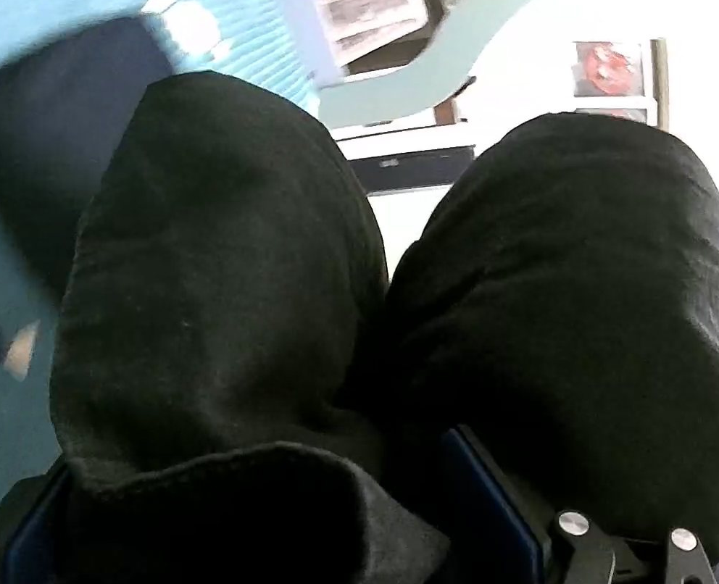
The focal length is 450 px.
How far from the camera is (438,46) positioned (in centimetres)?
80.8

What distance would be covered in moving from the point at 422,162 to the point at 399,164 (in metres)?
0.112

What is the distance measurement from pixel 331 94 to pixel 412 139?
1092 mm

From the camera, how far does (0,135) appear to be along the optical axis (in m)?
0.244

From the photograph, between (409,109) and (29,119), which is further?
(409,109)

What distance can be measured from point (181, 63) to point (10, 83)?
251 mm

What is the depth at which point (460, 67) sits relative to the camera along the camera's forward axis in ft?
2.682

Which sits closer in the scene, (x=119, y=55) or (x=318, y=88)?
(x=119, y=55)

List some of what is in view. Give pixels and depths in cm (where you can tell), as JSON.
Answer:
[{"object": "thick black garment", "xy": [217, 277]}, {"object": "dark navy folded cloth", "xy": [43, 132], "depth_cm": 28.4}]

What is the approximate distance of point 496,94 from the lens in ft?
7.064

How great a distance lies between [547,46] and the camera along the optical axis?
1.988 m

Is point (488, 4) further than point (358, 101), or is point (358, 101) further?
point (358, 101)

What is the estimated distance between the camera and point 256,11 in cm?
64.8

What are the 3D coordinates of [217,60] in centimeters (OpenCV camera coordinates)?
(-18.5, -33.1, 53.5)

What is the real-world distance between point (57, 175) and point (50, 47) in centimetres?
12.8

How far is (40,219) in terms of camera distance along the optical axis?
291 millimetres

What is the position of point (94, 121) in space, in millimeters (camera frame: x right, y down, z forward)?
(-243, -167, 338)

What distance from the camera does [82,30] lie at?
1.023 ft
